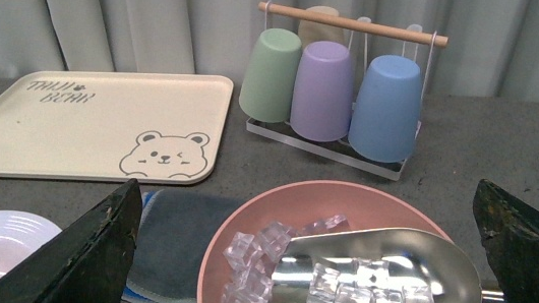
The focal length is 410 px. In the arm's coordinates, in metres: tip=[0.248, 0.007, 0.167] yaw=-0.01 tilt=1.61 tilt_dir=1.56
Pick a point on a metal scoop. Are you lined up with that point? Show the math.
Metal scoop: at (422, 256)
Where the gripper would land if lowered straight down: below the image
Error right in the image ≈ 0.104 m
Error up in the image ≈ 0.131 m
Image right, in the arm's axes = (cos(yaw), sin(yaw)) = (cos(-0.01), sin(-0.01)) = (1.000, -0.010)
Image up, in the arm's axes = (-sin(yaw), cos(yaw)) = (0.010, 1.000)
Move = error right × image right + error up × image up = 0.104 × (1.000, -0.010) + 0.131 × (0.010, 1.000) = (0.105, 0.130) m
Goal = tip + move = (0.248, 0.007) + (0.105, 0.130) = (0.353, 0.137) m
Length of the move = √(0.105² + 0.130²) = 0.167 m
Lined up (within 0.02 m)? 0.167 ≥ 0.02, so no
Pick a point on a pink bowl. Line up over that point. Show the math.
Pink bowl: at (296, 204)
Where the gripper would land if lowered straight down: below the image
Error right in the image ≈ 0.015 m
Error up in the image ≈ 0.206 m
Image right, in the arm's axes = (cos(yaw), sin(yaw)) = (cos(-0.01), sin(-0.01)) = (1.000, -0.010)
Image up, in the arm's axes = (-sin(yaw), cos(yaw)) = (0.010, 1.000)
Move = error right × image right + error up × image up = 0.015 × (1.000, -0.010) + 0.206 × (0.010, 1.000) = (0.017, 0.206) m
Goal = tip + move = (0.248, 0.007) + (0.017, 0.206) = (0.265, 0.213) m
Length of the move = √(0.017² + 0.206²) = 0.207 m
Lined up before the move (within 0.02 m)? 0.207 ≥ 0.02, so no
